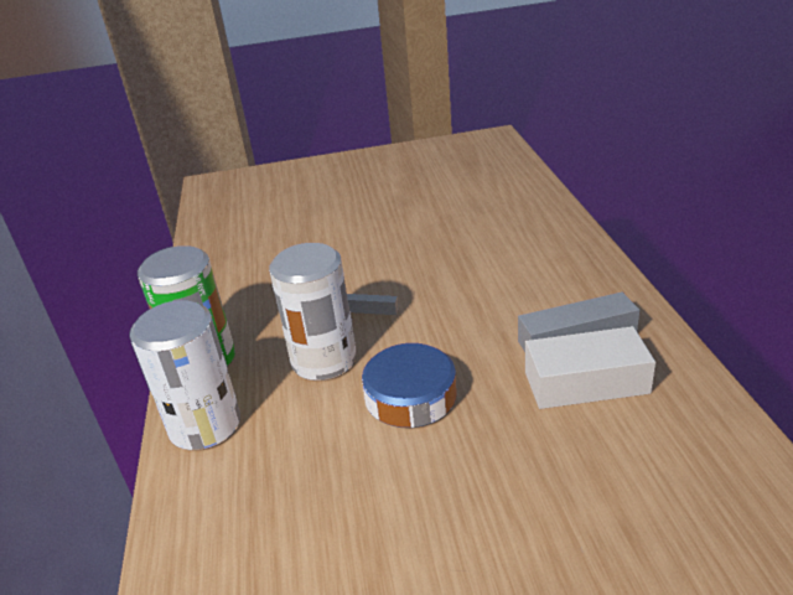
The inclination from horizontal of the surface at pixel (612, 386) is 90 degrees.
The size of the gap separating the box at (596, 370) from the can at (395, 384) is 69 mm.
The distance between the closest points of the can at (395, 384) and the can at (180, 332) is 116 mm.
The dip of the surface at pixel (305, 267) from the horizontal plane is 0 degrees.
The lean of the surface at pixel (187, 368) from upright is 0 degrees.
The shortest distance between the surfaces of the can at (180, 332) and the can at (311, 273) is 66 mm.
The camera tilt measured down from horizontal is 35 degrees.
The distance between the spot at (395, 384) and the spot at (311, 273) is 123 mm.
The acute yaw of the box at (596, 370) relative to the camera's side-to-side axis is 6 degrees.
